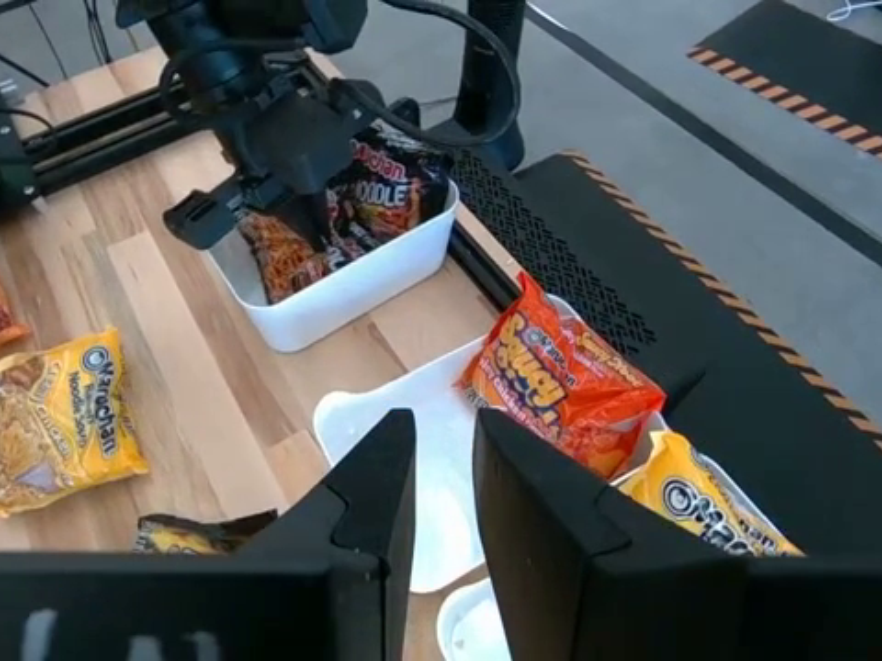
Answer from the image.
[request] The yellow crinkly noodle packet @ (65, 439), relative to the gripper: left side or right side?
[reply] Left
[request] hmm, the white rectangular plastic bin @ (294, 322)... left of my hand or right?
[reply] Left
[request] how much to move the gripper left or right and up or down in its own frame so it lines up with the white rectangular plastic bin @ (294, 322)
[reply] 8.8 cm left, 10.4 cm down
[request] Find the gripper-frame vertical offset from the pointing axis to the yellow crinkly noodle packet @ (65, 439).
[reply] 17.0 cm down
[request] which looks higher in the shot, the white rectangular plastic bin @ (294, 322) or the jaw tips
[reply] The white rectangular plastic bin @ (294, 322)
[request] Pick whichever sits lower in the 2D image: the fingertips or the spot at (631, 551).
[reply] The spot at (631, 551)
